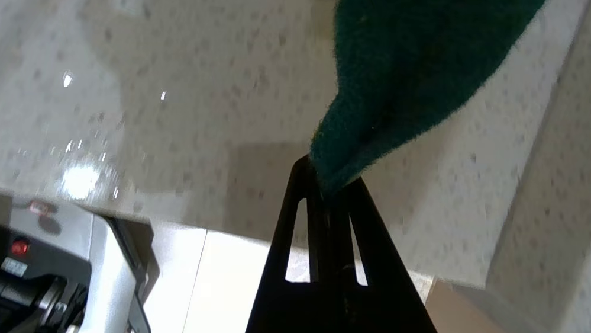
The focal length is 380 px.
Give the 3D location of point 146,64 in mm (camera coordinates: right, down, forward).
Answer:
(-54, -37, 139)

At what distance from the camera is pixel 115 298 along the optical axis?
74.2cm

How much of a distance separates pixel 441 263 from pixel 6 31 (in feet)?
0.64

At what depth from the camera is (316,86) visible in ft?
0.51

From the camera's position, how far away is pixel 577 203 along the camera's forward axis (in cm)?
15.5

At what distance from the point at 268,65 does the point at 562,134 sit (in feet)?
0.43

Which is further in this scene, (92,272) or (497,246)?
(92,272)

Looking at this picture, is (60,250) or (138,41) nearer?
(138,41)

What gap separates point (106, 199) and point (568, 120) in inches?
7.63

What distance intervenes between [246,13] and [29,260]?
80.7 centimetres

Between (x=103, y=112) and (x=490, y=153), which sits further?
(x=490, y=153)

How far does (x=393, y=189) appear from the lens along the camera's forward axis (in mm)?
168

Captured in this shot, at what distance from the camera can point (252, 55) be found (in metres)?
0.15

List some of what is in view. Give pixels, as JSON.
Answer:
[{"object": "dark green sponge", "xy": [416, 64]}]

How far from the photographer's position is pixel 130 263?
2.433 ft

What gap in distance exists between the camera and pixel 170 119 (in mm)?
144

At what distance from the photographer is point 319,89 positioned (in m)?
0.15

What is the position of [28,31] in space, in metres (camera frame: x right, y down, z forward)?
(-0.091, -0.046, 0.130)
